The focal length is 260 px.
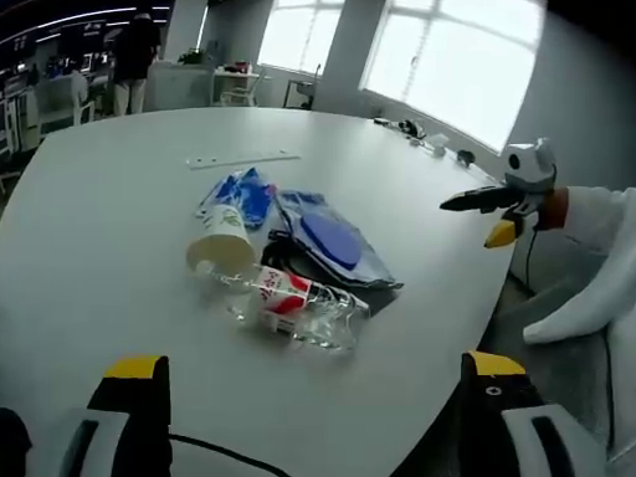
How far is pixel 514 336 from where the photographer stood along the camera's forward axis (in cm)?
29.4

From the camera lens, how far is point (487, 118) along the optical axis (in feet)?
6.04

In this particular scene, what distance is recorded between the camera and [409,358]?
26.5cm

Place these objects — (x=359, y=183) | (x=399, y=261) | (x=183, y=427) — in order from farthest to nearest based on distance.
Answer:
(x=359, y=183) → (x=399, y=261) → (x=183, y=427)

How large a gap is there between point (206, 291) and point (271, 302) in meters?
0.09

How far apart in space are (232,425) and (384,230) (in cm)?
40.2

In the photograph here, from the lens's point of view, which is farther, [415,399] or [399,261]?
[399,261]

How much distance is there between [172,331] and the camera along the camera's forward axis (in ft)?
0.71

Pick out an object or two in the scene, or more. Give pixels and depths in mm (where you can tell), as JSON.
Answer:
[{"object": "clear plastic bottle", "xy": [297, 302]}, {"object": "tipped paper cup", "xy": [220, 244], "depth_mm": 254}, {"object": "black cable", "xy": [271, 467]}, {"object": "white table", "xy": [96, 209], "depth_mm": 310}, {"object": "blue packet", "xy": [242, 194], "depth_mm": 415}, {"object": "thin white strip", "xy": [242, 159], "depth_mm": 570}]

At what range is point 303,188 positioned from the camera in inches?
20.67

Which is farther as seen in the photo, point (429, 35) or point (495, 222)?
point (429, 35)

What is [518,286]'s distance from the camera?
1.97 metres

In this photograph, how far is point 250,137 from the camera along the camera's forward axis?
714mm

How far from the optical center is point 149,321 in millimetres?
216

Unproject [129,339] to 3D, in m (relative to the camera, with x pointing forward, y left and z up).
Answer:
(0.191, 0.182, -0.097)

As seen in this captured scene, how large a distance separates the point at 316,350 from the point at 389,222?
328mm

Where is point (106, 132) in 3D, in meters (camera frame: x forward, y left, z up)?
(0.563, 0.653, 0.334)

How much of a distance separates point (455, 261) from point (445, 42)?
2.61 m
